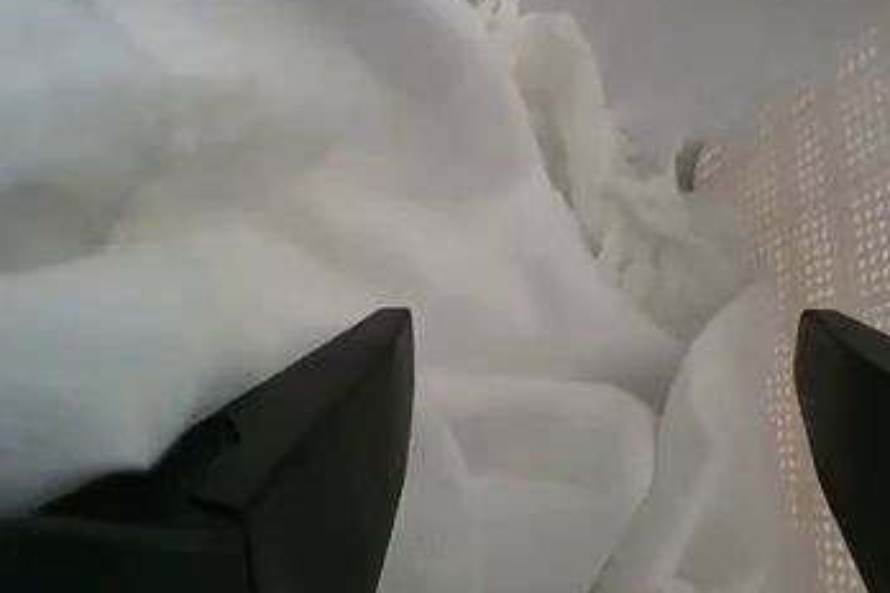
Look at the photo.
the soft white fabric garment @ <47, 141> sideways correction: Left by 2.3 in.
